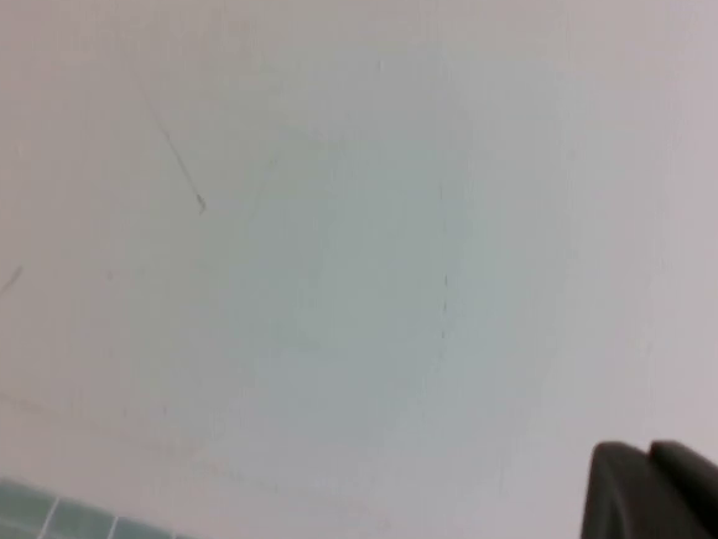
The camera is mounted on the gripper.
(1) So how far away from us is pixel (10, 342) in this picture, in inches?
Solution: 23.2
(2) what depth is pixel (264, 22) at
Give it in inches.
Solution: 19.4
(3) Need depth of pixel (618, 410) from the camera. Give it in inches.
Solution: 24.3
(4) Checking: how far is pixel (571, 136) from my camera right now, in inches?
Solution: 20.6
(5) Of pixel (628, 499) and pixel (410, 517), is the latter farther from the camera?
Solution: Yes
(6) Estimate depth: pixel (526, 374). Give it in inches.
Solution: 24.1
